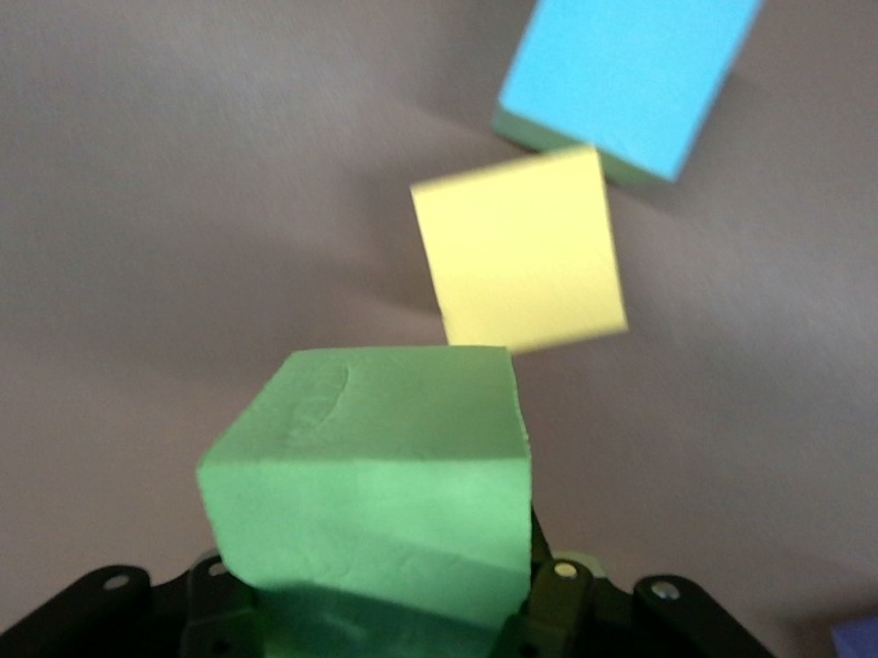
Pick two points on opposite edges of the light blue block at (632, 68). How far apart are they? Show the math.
Real size ≈ 6.1 cm
Edges: (527, 27), (714, 100)
Apparent size = √((714 - 527)² + (100 - 27)²) = 201 px
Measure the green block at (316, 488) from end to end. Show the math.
Real size ≈ 5.9 cm
Edges: (200, 488), (530, 488)
Apparent size = 530 - 200 = 330 px
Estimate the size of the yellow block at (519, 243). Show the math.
Real size ≈ 6.0 cm
Edges: (502, 165), (543, 345)
Apparent size = √((543 - 502)² + (345 - 165)²) = 185 px
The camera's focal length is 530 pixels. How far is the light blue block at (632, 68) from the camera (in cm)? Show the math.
Depth = focal length × real size / apparent size = 530 × 6.1 / 201 = 16.1 cm
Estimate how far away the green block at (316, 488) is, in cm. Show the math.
Depth = focal length × real size / apparent size = 530 × 5.9 / 330 = 9.5 cm
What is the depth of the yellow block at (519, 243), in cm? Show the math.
Depth = focal length × real size / apparent size = 530 × 6.0 / 185 = 17.2 cm
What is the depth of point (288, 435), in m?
0.10
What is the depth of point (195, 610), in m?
0.10
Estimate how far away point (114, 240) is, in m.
0.24
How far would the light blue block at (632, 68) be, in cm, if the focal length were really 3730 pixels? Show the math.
Depth = focal length × real size / apparent size = 3730 × 6.1 / 201 = 113.2 cm
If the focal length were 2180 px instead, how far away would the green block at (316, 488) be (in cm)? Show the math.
Depth = focal length × real size / apparent size = 2180 × 5.9 / 330 = 39.0 cm
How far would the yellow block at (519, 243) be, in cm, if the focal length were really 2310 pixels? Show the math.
Depth = focal length × real size / apparent size = 2310 × 6.0 / 185 = 74.9 cm
